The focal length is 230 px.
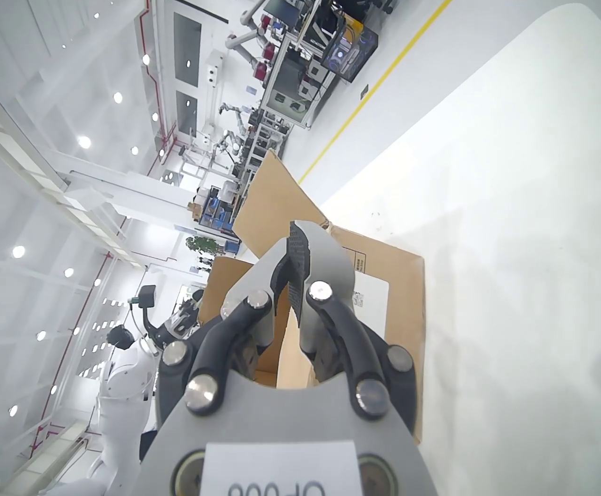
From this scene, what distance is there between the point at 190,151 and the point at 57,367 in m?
6.634

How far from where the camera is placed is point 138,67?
474.6 cm

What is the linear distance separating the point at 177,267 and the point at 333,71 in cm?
604.1

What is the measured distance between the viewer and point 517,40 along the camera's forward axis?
25.1 cm

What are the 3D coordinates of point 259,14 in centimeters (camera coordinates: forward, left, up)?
(310.3, 62.8, 356.9)

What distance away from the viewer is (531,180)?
0.722 feet

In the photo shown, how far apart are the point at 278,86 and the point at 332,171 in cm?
200.7

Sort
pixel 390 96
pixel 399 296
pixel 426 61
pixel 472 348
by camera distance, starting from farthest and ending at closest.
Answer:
1. pixel 390 96
2. pixel 426 61
3. pixel 399 296
4. pixel 472 348

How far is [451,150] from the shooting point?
326 millimetres

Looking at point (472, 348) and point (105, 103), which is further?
point (105, 103)

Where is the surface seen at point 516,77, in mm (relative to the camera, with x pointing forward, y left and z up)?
(250, -270, 210)

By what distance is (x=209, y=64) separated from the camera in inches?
191.16

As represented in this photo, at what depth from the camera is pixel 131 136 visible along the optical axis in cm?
548.8

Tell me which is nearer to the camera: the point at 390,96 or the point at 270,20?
the point at 390,96

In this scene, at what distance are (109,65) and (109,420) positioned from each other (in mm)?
6451

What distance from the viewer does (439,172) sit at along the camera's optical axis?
33.8 centimetres

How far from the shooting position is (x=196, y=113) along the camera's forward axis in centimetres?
621.9

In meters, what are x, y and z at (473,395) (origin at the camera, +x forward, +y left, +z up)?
(0.222, -0.173, -0.148)

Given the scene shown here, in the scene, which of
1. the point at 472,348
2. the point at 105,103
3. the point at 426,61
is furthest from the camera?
the point at 105,103

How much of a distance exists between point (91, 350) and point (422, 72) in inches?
336.39

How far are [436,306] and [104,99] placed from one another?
676.8 centimetres

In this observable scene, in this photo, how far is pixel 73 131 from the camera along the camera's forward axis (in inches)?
152.34

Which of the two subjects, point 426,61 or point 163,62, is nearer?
point 426,61
